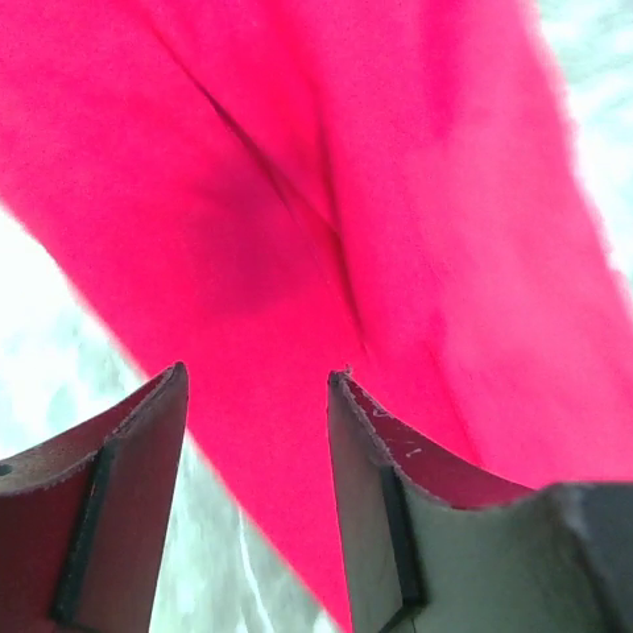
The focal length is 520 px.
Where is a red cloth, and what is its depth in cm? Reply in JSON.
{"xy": [318, 158], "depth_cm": 20.8}
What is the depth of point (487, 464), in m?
0.253
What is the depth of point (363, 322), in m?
0.227
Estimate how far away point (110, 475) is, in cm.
8.2
